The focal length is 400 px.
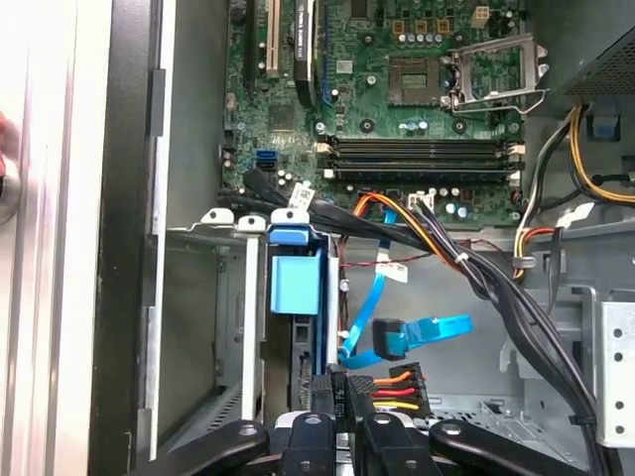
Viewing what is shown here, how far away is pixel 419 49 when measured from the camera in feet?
1.065

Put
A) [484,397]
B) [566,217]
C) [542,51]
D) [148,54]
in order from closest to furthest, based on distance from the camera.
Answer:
[148,54], [566,217], [542,51], [484,397]

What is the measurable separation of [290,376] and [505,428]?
18.7cm

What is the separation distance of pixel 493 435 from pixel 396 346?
0.107m

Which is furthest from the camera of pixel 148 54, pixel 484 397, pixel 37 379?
pixel 37 379

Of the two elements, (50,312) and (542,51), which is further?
(50,312)

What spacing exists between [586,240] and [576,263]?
0.019 metres

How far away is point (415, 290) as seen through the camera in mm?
331

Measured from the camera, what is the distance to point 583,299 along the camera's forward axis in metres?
0.305

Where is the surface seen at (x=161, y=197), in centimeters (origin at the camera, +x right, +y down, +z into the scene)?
(-6.9, -2.0, 17.6)

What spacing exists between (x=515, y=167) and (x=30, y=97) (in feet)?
1.423

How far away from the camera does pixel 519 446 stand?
9.9 cm

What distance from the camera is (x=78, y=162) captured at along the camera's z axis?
35.9cm

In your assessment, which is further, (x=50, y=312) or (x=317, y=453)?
(x=50, y=312)

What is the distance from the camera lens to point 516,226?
1.037ft

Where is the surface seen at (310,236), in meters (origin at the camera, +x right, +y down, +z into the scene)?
(-0.002, -0.003, 0.183)

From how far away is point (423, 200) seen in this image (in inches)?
11.47

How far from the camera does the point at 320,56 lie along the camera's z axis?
286 millimetres

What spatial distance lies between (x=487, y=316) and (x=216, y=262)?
231 mm

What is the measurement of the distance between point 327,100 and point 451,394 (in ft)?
0.858

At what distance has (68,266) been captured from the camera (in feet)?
1.160

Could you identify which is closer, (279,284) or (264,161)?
(279,284)

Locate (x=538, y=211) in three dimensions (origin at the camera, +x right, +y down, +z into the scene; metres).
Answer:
(0.178, -0.025, 0.312)
